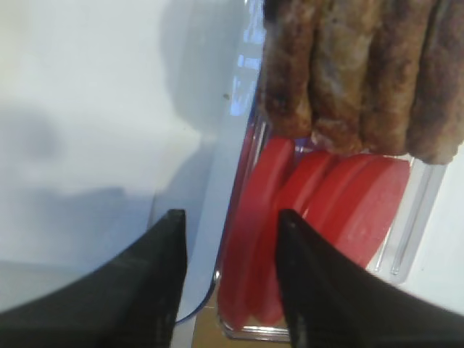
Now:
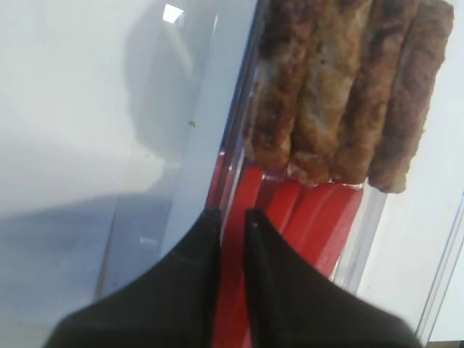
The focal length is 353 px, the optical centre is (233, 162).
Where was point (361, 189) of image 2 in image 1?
[405, 162]
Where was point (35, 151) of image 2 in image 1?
[87, 124]
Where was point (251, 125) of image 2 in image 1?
[263, 91]
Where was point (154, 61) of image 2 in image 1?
[188, 37]
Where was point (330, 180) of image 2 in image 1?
[366, 151]
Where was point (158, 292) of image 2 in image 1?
on the gripper
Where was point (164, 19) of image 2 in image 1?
out of view
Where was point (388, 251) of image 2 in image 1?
[447, 231]
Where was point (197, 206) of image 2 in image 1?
[234, 178]
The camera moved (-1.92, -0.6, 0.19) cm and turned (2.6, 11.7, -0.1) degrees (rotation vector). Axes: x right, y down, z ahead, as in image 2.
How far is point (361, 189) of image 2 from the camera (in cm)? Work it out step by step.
In image 1: (405, 162)
Lens distortion: small
Without the rotation = (405, 162) rotated by (-2.6, -11.7, 0.1) degrees = (323, 178)
Parallax in x = 323 − 361 = -38 px
Pixels from centre = 323 − 233 = 90 px
Depth = (focal length × move right − pixels from centre × move ahead) / parallax = (353 × (-1.92) − 90 × 0.19) / (-38) = (-677.76 − 17.1) / (-38) = -694.86 / (-38) = 18.3 cm
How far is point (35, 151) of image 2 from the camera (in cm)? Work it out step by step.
In image 1: (87, 124)
Lens distortion: small
Without the rotation = (87, 124) rotated by (-2.6, -11.7, 0.1) degrees = (-6, 136)
Parallax in x = -6 − 35 = -41 px
Pixels from centre = -6 − 233 = -239 px
Depth = (focal length × move right − pixels from centre × move ahead) / parallax = (353 × (-1.92) − (-239) × 0.19) / (-41) = (-677.76 − (-45.41)) / (-41) = -632.35 / (-41) = 15.4 cm
